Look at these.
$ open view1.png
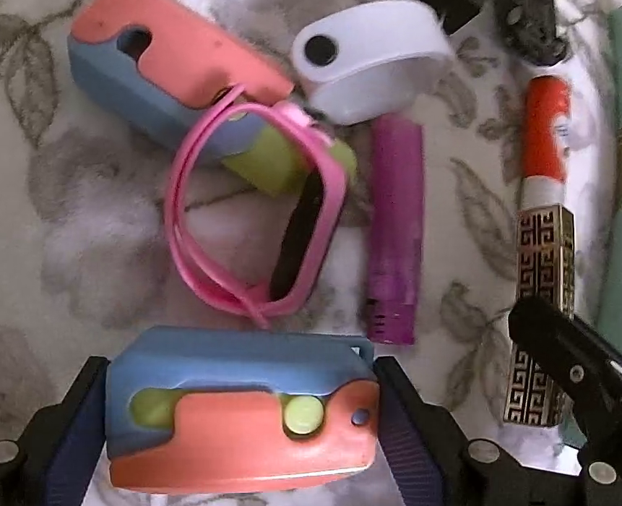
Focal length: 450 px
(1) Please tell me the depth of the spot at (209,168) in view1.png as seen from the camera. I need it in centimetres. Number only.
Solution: 13.9
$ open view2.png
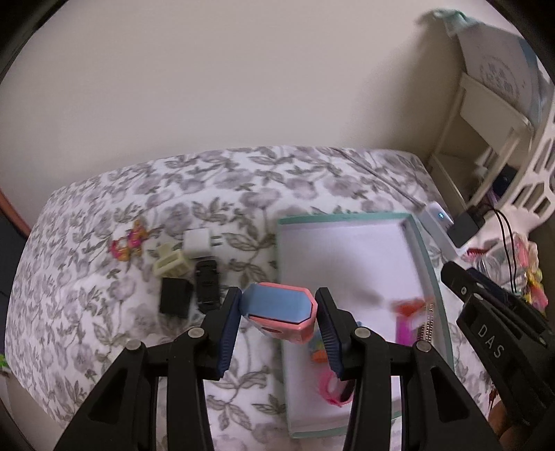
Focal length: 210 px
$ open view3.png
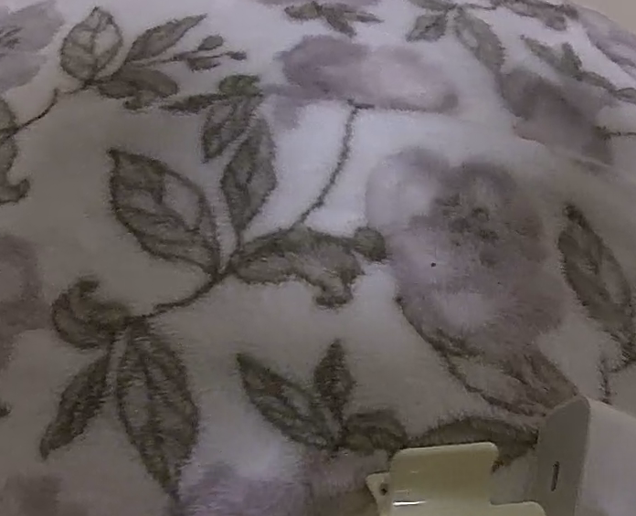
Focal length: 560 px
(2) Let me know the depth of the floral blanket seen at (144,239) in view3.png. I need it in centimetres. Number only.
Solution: 15.8
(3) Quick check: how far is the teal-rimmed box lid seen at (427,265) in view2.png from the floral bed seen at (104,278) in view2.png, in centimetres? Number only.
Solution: 54.4
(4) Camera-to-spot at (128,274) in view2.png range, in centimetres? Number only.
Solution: 29.4
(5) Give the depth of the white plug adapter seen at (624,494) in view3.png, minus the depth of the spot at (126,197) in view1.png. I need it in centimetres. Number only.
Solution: -2.0
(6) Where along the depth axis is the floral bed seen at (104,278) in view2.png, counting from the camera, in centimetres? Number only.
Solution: 28.9
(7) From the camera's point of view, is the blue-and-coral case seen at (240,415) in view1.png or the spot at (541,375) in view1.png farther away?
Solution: spot at (541,375) in view1.png
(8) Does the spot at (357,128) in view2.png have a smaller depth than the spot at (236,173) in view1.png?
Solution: no
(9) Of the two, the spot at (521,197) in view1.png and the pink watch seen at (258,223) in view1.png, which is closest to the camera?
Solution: pink watch seen at (258,223) in view1.png
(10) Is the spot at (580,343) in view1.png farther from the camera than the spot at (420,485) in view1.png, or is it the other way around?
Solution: spot at (580,343) in view1.png
